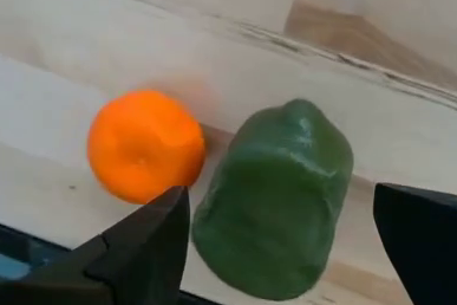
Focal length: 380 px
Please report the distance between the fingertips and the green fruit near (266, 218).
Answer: From the fingertips, the distance to the green fruit near (266, 218) comes to 12 millimeters.
